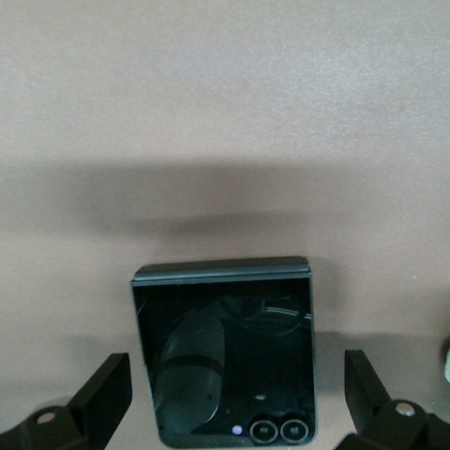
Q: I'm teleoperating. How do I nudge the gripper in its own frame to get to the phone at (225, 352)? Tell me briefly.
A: Travel 0.4 cm left, 1.2 cm up and 1.9 cm back.
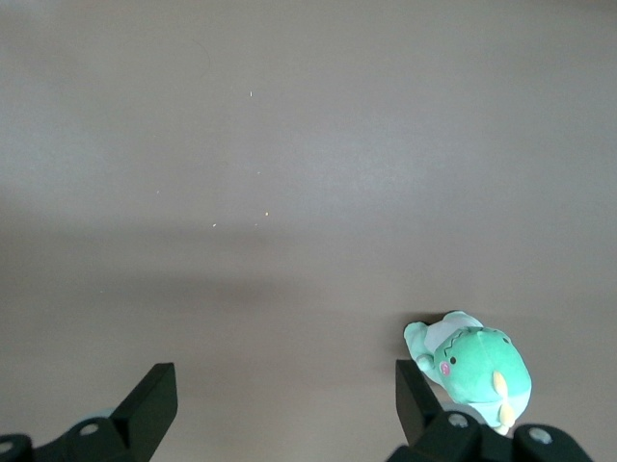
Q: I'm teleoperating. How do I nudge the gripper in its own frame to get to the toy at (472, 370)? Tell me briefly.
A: Travel 19.5 cm right, 12.3 cm down and 23.8 cm forward.
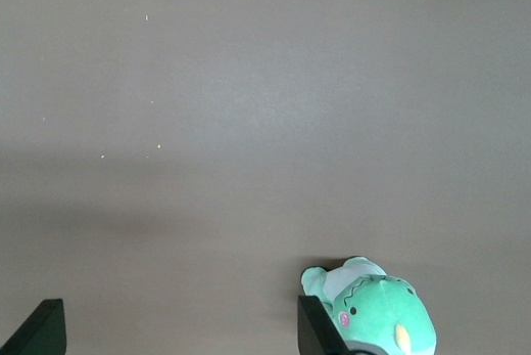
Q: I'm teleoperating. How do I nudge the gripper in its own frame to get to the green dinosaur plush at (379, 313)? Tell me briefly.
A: Travel 19.3 cm right, 12.9 cm down and 23.2 cm forward.
